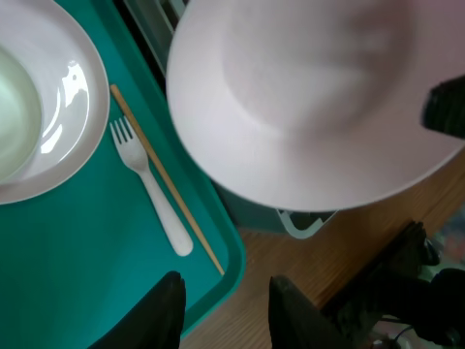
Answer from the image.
Operator: Were the wooden stick near <115, 91> moved across to the gripper's other side, would it appear left of the gripper in the image?
Robot: no
Operator: Sharing only one half of the picture, left or right, which half would mostly leave out the teal tray near <38, 268>?
Robot: right
